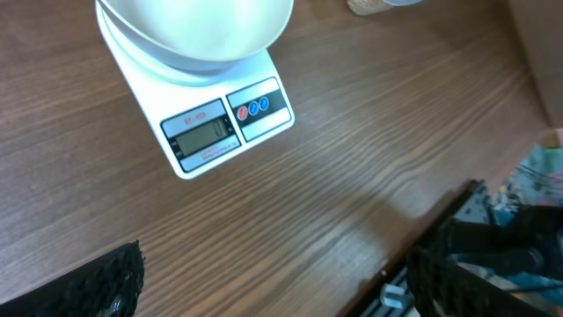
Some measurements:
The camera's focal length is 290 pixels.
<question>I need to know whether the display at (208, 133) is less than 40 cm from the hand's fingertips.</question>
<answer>Yes</answer>
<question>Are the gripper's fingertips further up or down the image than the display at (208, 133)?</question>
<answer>Down</answer>
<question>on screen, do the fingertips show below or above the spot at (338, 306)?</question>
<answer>Above</answer>
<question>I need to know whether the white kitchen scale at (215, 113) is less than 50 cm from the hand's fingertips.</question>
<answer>Yes</answer>
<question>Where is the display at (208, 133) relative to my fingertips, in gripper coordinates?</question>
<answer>Left: 7.5 cm, then down: 3.2 cm, then forward: 20.2 cm</answer>
